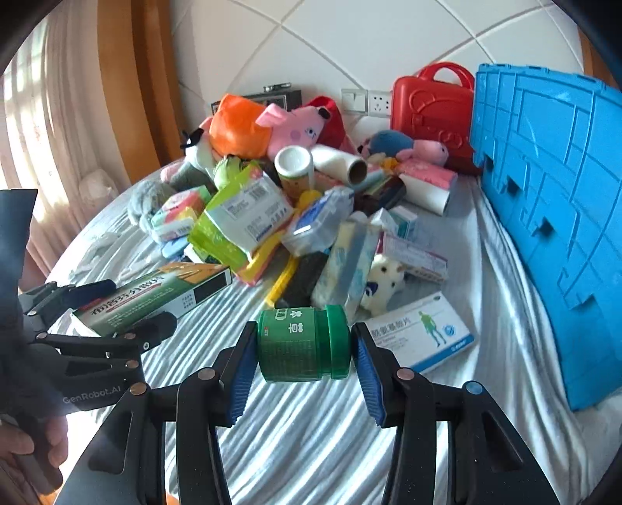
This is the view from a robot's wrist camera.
<question>I'm curious how wide the green bottle at pixel [305, 342] is. Give it in cm.</question>
<answer>4.3 cm.</answer>
<question>Seen from the camera, which is farther off, the white box at pixel [424, 332] or the green bottle at pixel [305, 342]?</question>
<answer>The white box.</answer>
<question>What's the straight distance from the green bottle at pixel [305, 342] over to the white box at pixel [424, 332] (cm)?</question>
<answer>14.9 cm.</answer>
